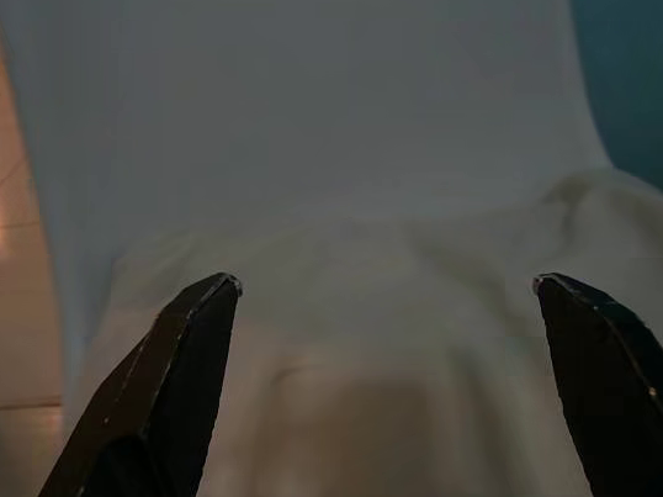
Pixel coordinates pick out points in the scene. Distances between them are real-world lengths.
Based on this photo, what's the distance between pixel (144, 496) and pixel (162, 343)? Approximately 22 mm
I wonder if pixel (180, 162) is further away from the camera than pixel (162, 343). Yes
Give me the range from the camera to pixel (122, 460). Approximately 70 mm
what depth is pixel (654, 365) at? Approximately 74 mm
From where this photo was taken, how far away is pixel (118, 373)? Approximately 78 mm
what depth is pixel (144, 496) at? Approximately 75 mm
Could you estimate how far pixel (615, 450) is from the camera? Approximately 77 mm
